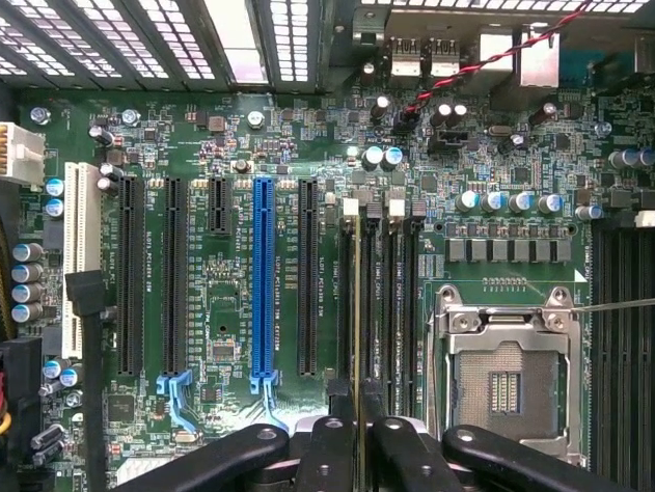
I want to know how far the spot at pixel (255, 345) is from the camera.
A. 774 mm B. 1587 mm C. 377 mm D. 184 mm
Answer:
D
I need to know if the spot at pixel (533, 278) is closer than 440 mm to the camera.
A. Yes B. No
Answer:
A
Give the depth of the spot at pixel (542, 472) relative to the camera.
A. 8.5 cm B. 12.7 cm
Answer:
A
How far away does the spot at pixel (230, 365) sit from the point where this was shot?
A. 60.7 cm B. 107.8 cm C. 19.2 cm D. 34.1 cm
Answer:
C
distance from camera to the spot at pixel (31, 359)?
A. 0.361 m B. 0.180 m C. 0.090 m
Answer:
B
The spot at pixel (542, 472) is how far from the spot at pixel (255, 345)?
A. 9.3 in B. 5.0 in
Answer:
B
